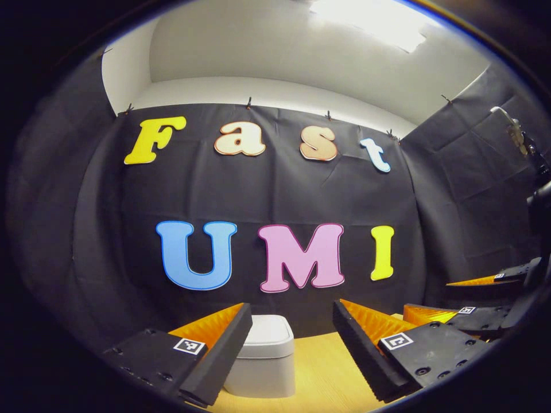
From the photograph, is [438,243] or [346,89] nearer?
[438,243]

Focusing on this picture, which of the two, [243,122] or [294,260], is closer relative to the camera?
[294,260]

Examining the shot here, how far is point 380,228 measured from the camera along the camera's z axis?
0.76m

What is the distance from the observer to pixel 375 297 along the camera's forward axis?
0.69 meters

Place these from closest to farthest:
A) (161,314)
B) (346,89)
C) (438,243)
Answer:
(161,314) → (438,243) → (346,89)

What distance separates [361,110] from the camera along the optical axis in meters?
1.49

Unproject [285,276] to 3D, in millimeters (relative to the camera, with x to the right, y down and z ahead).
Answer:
(36, 315, 676)

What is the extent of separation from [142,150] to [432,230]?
1.60 meters

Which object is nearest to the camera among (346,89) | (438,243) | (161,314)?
(161,314)

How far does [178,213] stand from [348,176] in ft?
2.54

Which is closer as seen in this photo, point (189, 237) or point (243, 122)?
point (189, 237)

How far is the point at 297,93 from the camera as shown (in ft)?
4.30

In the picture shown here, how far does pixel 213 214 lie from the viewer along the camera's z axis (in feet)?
2.27

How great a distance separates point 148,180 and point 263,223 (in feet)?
1.87

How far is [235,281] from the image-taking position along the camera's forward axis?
65.1cm

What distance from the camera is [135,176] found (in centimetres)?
66.9

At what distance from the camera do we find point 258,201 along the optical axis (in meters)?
0.73

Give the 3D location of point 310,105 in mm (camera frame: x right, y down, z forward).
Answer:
(274, -955, 1293)

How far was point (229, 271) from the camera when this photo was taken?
25.55 inches

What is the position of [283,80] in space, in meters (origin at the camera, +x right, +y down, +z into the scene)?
(0.047, -1.547, 1.527)

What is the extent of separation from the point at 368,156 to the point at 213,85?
138.0 cm

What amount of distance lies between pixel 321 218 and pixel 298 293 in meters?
0.37

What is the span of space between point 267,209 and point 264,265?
0.816 ft
